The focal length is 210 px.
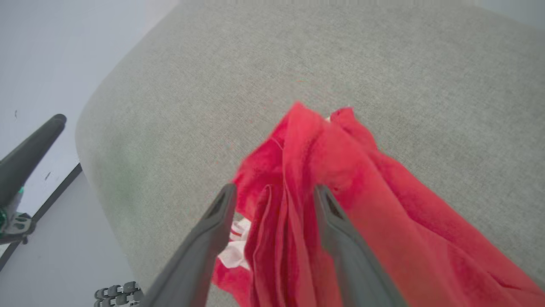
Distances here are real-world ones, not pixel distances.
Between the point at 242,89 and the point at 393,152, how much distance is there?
0.17 m

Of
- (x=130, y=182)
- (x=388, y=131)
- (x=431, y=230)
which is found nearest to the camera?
(x=431, y=230)

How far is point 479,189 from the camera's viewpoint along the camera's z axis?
147mm

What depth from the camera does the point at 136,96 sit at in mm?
315

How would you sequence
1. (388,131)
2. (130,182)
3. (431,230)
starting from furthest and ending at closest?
(130,182), (388,131), (431,230)

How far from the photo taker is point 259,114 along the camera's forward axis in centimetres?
22.7

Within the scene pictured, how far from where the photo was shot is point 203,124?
0.816 feet

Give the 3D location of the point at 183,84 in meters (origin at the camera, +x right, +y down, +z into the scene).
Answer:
(-0.122, -0.094, 0.287)

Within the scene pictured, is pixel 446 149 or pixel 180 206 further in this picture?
pixel 180 206

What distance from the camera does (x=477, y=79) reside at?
179mm

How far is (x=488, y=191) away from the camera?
144 millimetres

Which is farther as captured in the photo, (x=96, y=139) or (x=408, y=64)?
(x=96, y=139)

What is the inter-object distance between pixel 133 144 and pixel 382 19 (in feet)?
1.15

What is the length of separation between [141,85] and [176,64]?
0.220 feet

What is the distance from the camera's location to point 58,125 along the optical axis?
17.8cm

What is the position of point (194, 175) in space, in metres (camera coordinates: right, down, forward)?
(-0.085, 0.026, 0.230)

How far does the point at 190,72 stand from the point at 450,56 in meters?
0.30

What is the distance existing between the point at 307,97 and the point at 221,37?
0.18m

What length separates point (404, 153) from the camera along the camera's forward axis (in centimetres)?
16.9

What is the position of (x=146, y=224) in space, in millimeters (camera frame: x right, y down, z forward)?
(-146, 84, 242)

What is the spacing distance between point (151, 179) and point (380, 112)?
26.3 centimetres

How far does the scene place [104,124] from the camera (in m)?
0.32

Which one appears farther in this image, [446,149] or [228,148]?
[228,148]
